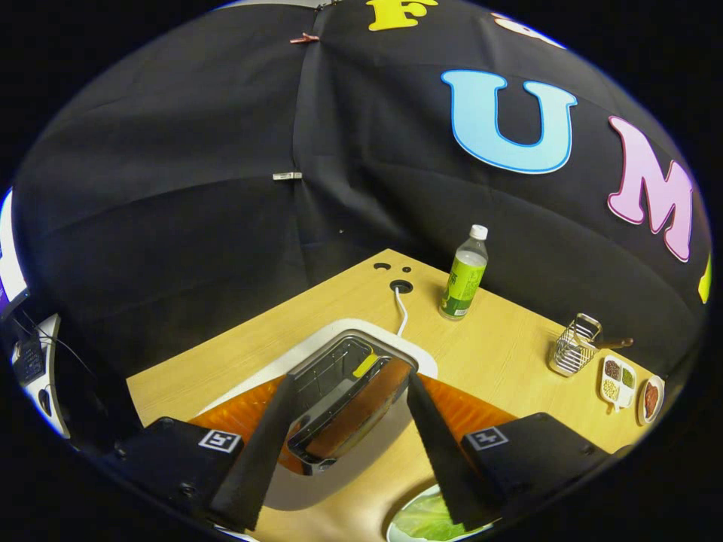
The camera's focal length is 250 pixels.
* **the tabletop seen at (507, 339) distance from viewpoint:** 0.41 meters.
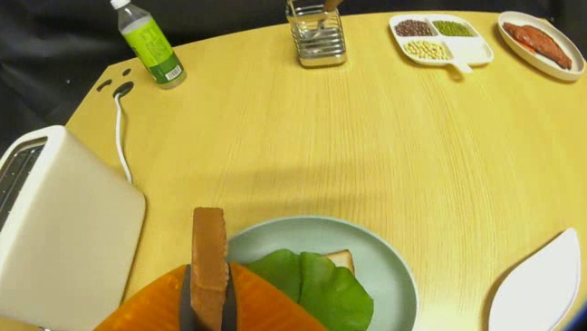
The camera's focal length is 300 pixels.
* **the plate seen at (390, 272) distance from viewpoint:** 0.23 meters.
